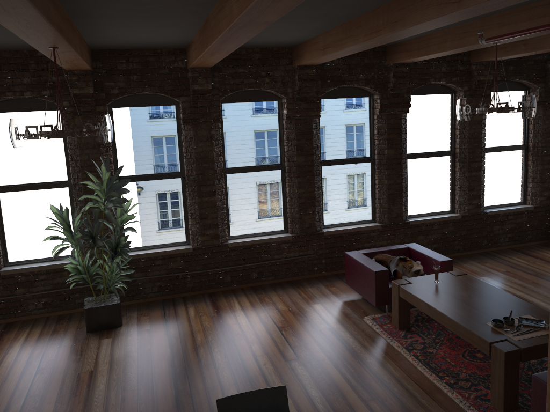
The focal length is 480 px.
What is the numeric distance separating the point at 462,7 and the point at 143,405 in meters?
4.09

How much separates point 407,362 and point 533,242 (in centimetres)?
491

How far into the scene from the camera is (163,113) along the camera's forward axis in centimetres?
652

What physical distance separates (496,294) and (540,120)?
176 inches

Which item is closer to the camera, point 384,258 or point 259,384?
point 259,384

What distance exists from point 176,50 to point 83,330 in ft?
12.1

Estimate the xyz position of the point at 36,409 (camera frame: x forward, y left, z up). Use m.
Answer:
(4.21, 2.11, -2.00)

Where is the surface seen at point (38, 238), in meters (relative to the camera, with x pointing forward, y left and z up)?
(6.26, 3.11, -0.72)

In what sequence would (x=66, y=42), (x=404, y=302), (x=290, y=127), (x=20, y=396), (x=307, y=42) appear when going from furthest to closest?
(x=290, y=127), (x=307, y=42), (x=404, y=302), (x=20, y=396), (x=66, y=42)

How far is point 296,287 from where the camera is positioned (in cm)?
682

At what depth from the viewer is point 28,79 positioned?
5796 mm

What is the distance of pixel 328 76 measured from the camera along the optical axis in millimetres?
6858

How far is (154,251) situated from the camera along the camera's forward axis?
6534 mm

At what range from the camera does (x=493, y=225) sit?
8.04 m

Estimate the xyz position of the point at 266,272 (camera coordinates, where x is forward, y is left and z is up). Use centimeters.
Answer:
(702, 13, -131)

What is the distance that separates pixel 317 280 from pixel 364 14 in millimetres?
3971

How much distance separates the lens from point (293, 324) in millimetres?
5641

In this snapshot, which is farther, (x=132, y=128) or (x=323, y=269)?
(x=323, y=269)

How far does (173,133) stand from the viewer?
21.6ft

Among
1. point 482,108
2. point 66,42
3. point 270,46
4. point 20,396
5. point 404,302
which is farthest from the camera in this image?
point 270,46

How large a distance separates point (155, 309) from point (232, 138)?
2.57 metres

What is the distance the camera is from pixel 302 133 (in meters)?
6.90
